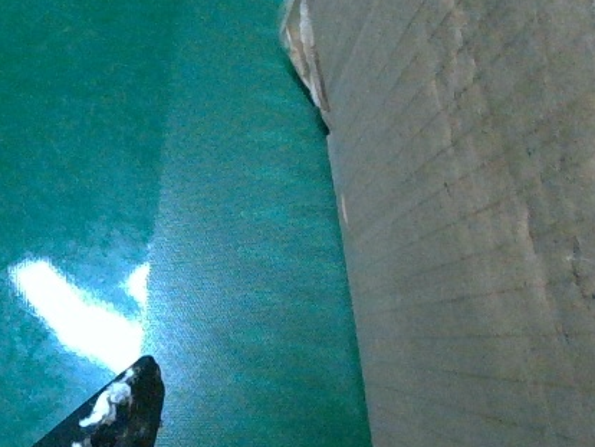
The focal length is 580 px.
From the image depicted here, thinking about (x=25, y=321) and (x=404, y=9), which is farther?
(x=25, y=321)

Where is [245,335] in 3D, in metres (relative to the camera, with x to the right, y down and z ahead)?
(-0.021, 0.047, 0.242)

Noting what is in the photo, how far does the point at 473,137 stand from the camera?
111 millimetres

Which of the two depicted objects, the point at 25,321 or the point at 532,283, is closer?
the point at 532,283

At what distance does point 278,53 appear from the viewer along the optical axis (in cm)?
28.5

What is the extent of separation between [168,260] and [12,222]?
65mm

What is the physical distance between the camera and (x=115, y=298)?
242 mm

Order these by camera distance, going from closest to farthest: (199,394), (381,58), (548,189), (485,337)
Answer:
(548,189) < (485,337) < (381,58) < (199,394)

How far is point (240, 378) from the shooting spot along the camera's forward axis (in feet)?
0.780

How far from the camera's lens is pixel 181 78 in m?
0.270

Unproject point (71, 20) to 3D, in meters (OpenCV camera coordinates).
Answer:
(-0.100, -0.091, 0.273)

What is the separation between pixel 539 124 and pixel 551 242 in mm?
19

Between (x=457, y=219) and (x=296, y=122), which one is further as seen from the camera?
(x=296, y=122)

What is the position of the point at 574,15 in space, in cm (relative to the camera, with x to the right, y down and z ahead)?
(3.8, -2.9, 7.7)

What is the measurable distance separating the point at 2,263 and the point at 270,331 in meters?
0.111

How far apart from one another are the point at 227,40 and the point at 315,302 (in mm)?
128

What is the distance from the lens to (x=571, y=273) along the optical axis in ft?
0.270

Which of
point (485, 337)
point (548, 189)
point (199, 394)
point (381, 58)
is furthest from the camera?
point (199, 394)

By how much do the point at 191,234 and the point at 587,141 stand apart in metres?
0.196

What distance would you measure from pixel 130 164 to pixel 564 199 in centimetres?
21.0

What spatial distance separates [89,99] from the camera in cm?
26.6

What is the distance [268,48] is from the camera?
0.274 metres

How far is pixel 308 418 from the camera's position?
235 mm
